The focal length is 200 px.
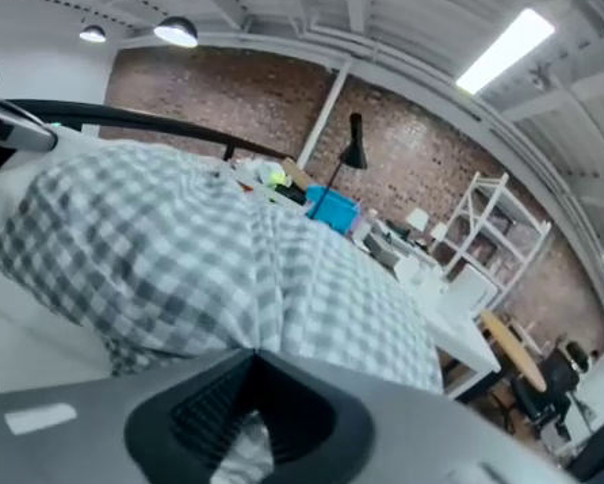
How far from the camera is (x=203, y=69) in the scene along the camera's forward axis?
8.872 ft

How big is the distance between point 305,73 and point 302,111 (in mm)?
578

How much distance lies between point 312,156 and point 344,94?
0.972 meters

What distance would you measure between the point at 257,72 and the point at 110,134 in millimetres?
4264

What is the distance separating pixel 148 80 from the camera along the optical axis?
9.544 feet

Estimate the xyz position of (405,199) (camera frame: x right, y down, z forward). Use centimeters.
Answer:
(140.1, -56.1, 270.1)

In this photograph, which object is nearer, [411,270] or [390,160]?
[411,270]

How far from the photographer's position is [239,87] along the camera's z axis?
2.717 meters

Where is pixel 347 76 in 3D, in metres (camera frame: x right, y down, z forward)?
(0.711, -2.224, 2.417)

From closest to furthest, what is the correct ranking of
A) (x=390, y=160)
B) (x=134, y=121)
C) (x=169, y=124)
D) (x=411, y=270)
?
1. (x=134, y=121)
2. (x=169, y=124)
3. (x=411, y=270)
4. (x=390, y=160)

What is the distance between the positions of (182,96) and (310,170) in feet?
9.170

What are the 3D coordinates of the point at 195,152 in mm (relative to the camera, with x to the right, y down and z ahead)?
(-1819, -1634, 3152)

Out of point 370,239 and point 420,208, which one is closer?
point 370,239

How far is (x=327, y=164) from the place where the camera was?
110.30 inches

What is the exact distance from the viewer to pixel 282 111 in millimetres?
2726

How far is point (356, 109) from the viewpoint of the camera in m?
2.526

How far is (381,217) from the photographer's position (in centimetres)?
282.8

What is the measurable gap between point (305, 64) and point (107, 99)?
5.195 m

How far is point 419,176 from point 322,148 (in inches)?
52.39

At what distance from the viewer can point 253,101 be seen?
2.743 m

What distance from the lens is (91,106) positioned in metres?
0.396

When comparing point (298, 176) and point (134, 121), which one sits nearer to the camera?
point (134, 121)

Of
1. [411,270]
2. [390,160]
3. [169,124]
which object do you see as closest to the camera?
[169,124]
